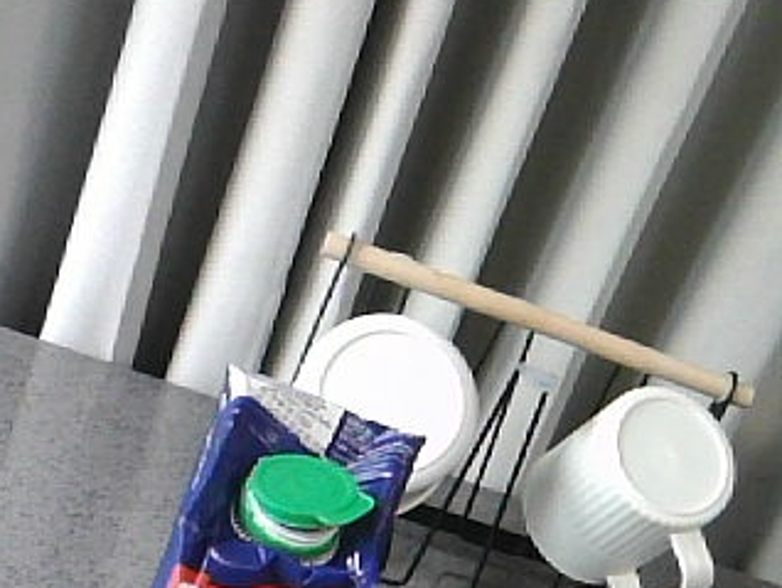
In a 1x2 grid whose cells are indexed by decreasing x, which cell contains the cup, column 1 or column 0? Answer: Column 0
Swinging the camera right or left would put the cup farther from the centre of view. Which is it? Answer: Left
